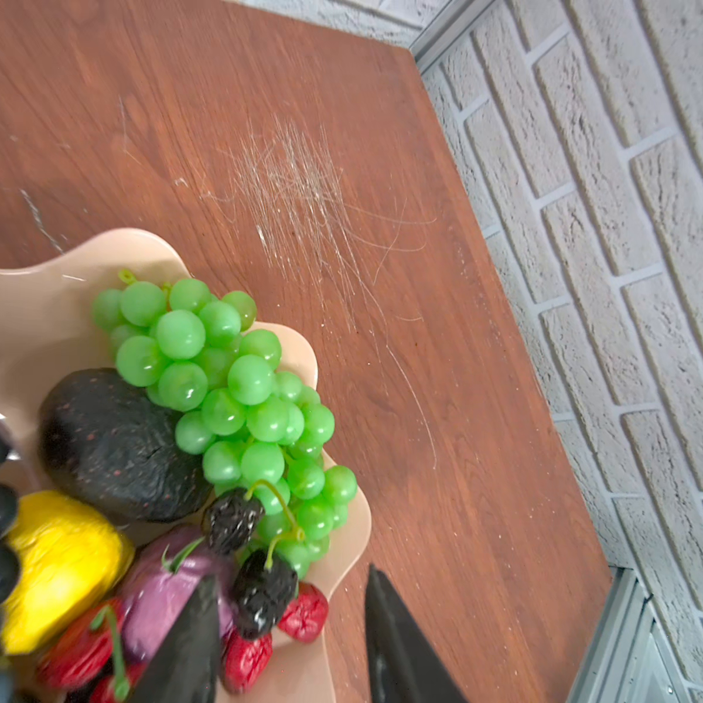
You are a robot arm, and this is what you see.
I need the distance from the fingertips to the avocado at (119,444).
~10.3 cm
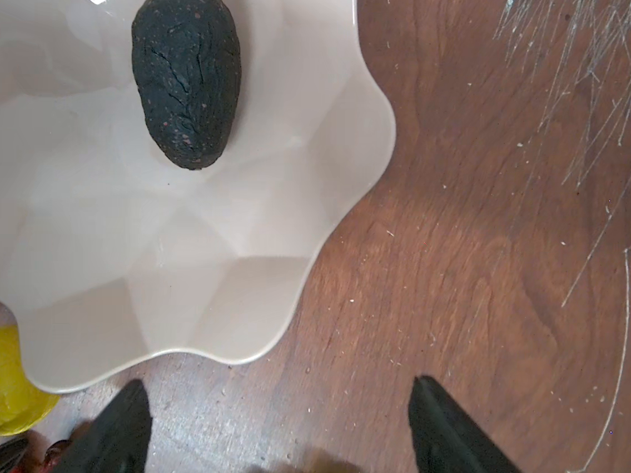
I need the distance from the fingertips to the pale peach fruit bowl at (90,237).
~17.0 cm
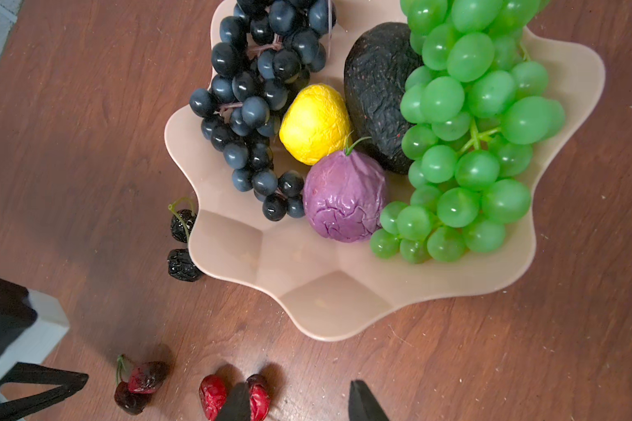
I need the distance from the fingertips to the avocado at (379,89).
~16.4 cm
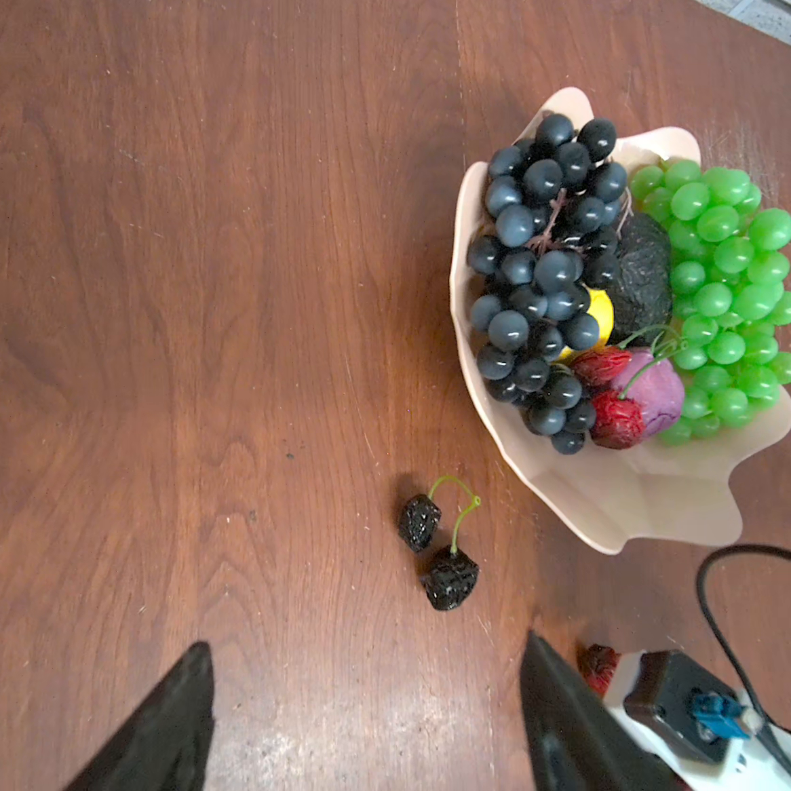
I need the distance from the fingertips to the fruit bowl at (646,498).
~24.3 cm
